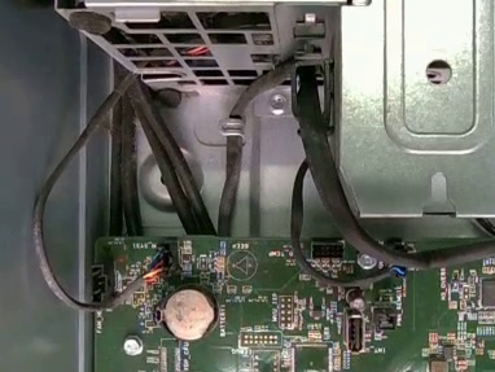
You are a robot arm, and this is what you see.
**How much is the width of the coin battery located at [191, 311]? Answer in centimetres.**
Approx. 2.0 cm.

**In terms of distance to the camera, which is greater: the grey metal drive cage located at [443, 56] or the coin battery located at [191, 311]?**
The coin battery.

